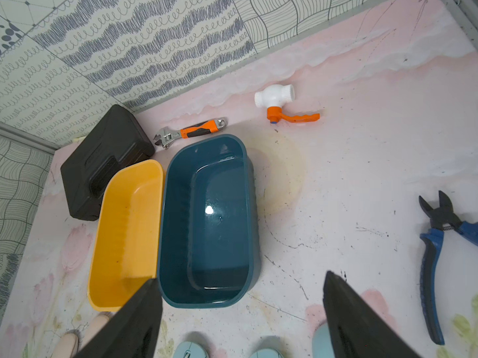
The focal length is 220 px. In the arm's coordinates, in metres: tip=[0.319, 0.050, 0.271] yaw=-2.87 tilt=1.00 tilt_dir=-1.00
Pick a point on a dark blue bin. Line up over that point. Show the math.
Dark blue bin: pixel (209, 262)
Going straight down, the gripper lands at: (319, 287)
Gap right in the picture ≈ -0.174 m
Gap up in the picture ≈ 0.034 m
Picture right, in the arm's axes = (cos(yaw), sin(yaw)) = (cos(-2.87), sin(-2.87)) = (-0.963, -0.268)
Picture up, in the arm's axes = (-sin(yaw), cos(yaw)) = (0.268, -0.963)
Move = gap right · picture right + gap up · picture up = -0.174 · (-0.963, -0.268) + 0.034 · (0.268, -0.963) = (0.177, 0.014) m
Goal = tip + move = (0.319, 0.050) + (0.177, 0.014) = (0.496, 0.064) m
Length of the move = √(0.177² + 0.014²) = 0.178 m
Already lined up (within 0.02 m)? 0.178 ≥ 0.02, so no
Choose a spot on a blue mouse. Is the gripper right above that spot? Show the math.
Blue mouse: pixel (189, 350)
Going straight down, the gripper lands at: (319, 287)
Gap right in the picture ≈ -0.194 m
Gap up in the picture ≈ -0.080 m
Picture right, in the arm's axes = (cos(yaw), sin(yaw)) = (cos(-2.87), sin(-2.87)) = (-0.963, -0.268)
Picture up, in the arm's axes = (-sin(yaw), cos(yaw)) = (0.268, -0.963)
Move = gap right · picture right + gap up · picture up = -0.194 · (-0.963, -0.268) + (-0.080) · (0.268, -0.963) = (0.165, 0.129) m
Goal = tip + move = (0.319, 0.050) + (0.165, 0.129) = (0.484, 0.179) m
Length of the move = √(0.165² + 0.129²) = 0.209 m
Lined up (within 0.02 m)? 0.209 ≥ 0.02, so no
